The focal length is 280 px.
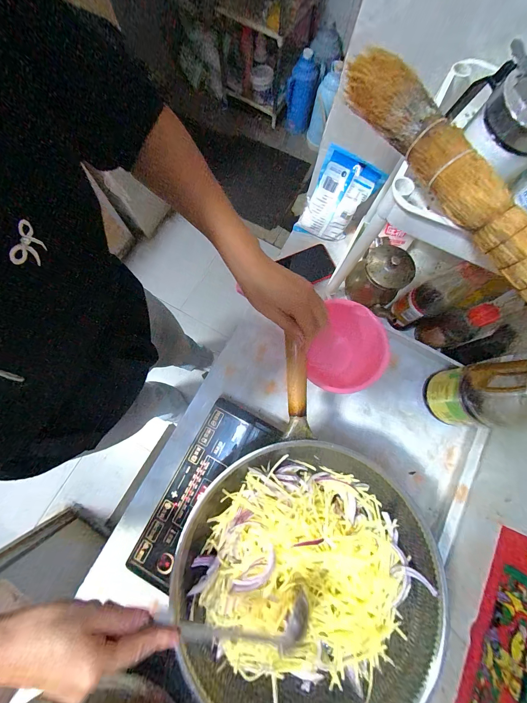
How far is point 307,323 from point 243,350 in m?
0.264

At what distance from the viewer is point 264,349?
54.9cm

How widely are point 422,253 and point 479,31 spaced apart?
1.043ft

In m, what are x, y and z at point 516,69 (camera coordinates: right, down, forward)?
(0.224, -0.252, 0.235)

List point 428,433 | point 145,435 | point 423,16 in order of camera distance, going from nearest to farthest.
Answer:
point 423,16, point 428,433, point 145,435

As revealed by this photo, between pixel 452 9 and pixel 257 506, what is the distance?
67.1 cm

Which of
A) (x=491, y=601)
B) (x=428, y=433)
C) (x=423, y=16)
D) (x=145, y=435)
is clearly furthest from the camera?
(x=145, y=435)

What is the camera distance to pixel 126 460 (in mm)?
1236

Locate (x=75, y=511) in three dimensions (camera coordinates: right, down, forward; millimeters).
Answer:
(-759, 630, 1125)

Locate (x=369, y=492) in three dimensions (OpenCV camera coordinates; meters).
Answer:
(0.154, 0.206, 0.428)

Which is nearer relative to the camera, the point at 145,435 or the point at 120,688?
the point at 120,688

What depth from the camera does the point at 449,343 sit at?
50.1 centimetres

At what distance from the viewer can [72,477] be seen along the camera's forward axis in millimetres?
1173

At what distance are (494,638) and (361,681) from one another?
0.558ft

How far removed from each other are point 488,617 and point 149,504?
1.676ft

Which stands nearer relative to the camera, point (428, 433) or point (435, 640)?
point (435, 640)

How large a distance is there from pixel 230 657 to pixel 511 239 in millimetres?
555

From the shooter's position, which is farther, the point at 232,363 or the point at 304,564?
the point at 232,363

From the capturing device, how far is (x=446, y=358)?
1.711 feet

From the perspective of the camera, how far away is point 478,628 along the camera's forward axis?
0.388 m

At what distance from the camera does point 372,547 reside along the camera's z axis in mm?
403

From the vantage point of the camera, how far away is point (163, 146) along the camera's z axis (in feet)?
0.789

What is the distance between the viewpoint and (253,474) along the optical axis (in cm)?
41.8
